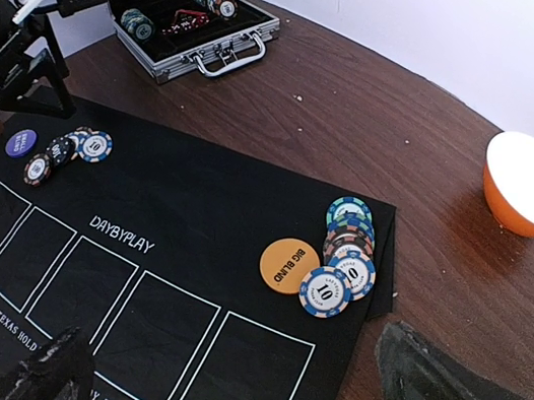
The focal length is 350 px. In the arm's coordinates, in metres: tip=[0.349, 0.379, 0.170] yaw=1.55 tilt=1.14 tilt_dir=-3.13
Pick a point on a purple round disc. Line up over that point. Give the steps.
Purple round disc: pixel (20, 143)
Going straight down, the gripper lands at: (250, 389)
Offset right in the picture ≈ -0.279 m
Offset up in the picture ≈ 0.259 m
Picture right, in the arm's axes = (cos(yaw), sin(yaw)) = (cos(1.55), sin(1.55)) = (0.021, 1.000)
Picture up, in the arm's axes = (-sin(yaw), cos(yaw)) = (-1.000, 0.021)
Move = offset right · picture right + offset up · picture up = -0.279 · (0.021, 1.000) + 0.259 · (-1.000, 0.021) = (-0.265, -0.274) m
Goal = tip + move = (0.349, 0.379) + (-0.265, -0.274) = (0.084, 0.105) m
Distance to move = √((-0.265)² + (-0.274)²) = 0.381 m
Lined up before moving (within 0.02 m)? 0.381 ≥ 0.02, so no
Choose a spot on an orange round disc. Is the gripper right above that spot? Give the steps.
Orange round disc: pixel (289, 259)
Going straight down, the gripper lands at: (250, 389)
Offset right in the picture ≈ 0.035 m
Offset up in the picture ≈ 0.102 m
Picture right, in the arm's axes = (cos(yaw), sin(yaw)) = (cos(1.55), sin(1.55)) = (0.021, 1.000)
Picture up, in the arm's axes = (-sin(yaw), cos(yaw)) = (-1.000, 0.021)
Move = offset right · picture right + offset up · picture up = 0.035 · (0.021, 1.000) + 0.102 · (-1.000, 0.021) = (-0.101, 0.037) m
Goal = tip + move = (0.349, 0.379) + (-0.101, 0.037) = (0.248, 0.416) m
Distance to move = √((-0.101)² + 0.037²) = 0.108 m
Lined up (within 0.02 m)? 0.108 ≥ 0.02, so no
